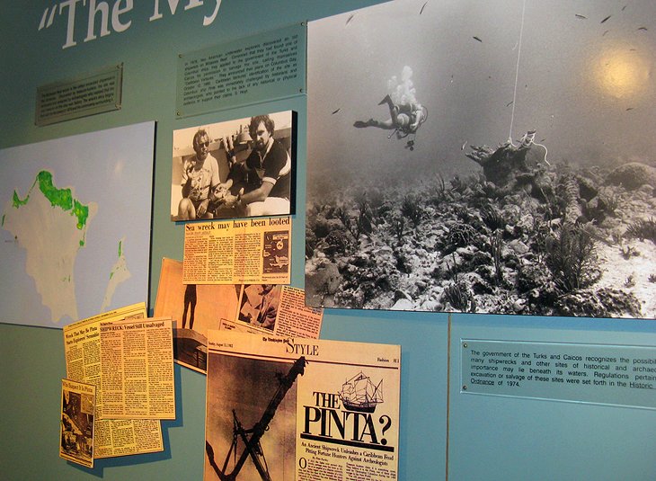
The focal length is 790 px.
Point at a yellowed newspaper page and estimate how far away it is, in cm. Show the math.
Pixel: (90, 374)
Edge pixels: (86, 320), (129, 453)
Size in pixels = √((129 - 86)² + (453 - 320)²) = 140 px
Actual size ≈ 29.6 cm
Distance from the camera = focal length × actual size / size in pixels = 790 × 29.6 / 140 = 167.0 cm
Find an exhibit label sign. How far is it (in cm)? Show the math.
Pixel: (242, 72)
Edge pixels: (177, 92), (305, 52)
Size in pixels = √((305 - 177)² + (92 - 52)²) = 134 px
Actual size ≈ 26.5 cm
Distance from the camera = focal length × actual size / size in pixels = 790 × 26.5 / 134 = 156.2 cm
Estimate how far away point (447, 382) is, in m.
1.333
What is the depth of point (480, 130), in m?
1.319
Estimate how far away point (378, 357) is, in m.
1.382
